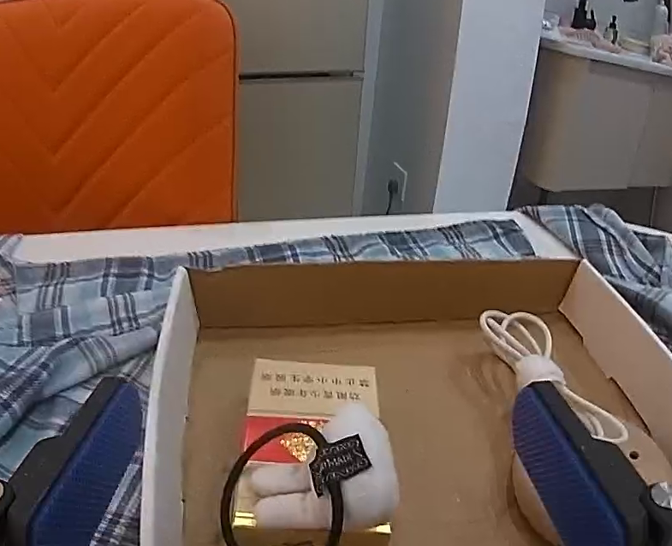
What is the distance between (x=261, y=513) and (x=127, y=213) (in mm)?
329

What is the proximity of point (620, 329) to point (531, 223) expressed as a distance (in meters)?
0.204

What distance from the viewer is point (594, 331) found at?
28.9 cm

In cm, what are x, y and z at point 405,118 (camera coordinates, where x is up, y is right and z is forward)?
(42.1, 19.2, 139.0)

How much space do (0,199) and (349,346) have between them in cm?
38.4

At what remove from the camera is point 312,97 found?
3.247ft

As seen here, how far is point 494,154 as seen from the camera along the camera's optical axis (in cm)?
127.9

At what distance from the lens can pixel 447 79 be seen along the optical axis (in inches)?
45.99

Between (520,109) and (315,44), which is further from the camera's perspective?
(520,109)

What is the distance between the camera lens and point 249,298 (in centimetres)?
27.9

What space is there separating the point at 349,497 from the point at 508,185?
4.316ft

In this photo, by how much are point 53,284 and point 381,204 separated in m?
1.364

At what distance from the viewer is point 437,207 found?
1316 mm

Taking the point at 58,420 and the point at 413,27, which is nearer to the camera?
the point at 58,420

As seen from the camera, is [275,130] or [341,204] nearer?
[275,130]

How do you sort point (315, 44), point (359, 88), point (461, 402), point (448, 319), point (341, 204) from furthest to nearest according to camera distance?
point (341, 204)
point (359, 88)
point (315, 44)
point (448, 319)
point (461, 402)

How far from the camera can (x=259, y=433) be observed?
19.9 cm

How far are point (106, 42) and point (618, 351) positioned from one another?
0.447m

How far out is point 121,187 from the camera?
419mm

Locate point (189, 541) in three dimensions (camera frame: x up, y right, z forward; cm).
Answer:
(-10.4, -5.5, 17.8)

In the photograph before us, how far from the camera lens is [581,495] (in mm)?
79

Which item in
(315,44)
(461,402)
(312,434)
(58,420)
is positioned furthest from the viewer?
(315,44)

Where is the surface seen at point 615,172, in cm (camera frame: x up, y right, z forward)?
(30.1, 87.3, 145.7)
